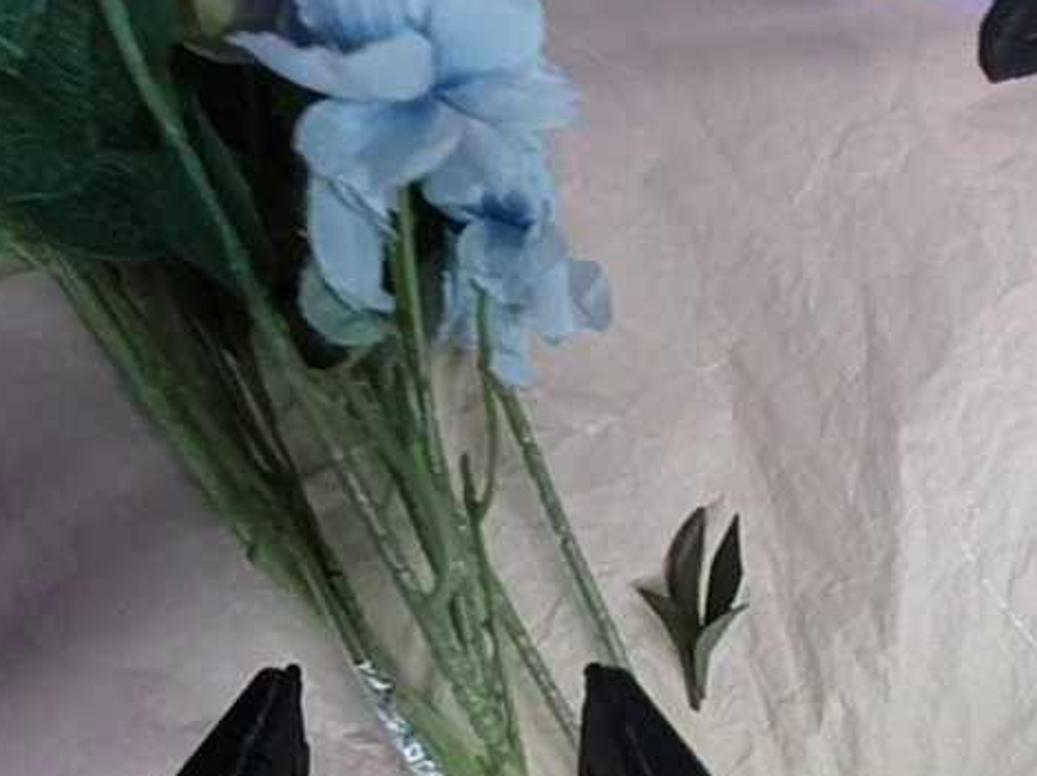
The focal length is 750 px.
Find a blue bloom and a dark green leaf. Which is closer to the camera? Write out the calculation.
Blue bloom: pixel (509, 259), depth ≈ 16.9 cm
Dark green leaf: pixel (726, 573), depth ≈ 19.7 cm
Compare the depths: 16.9 < 19.7
Closer: blue bloom
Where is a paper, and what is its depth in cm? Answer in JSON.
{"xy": [878, 348], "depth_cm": 20.5}
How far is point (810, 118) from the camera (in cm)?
22.5
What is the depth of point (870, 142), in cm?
21.6
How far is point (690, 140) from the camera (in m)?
0.24
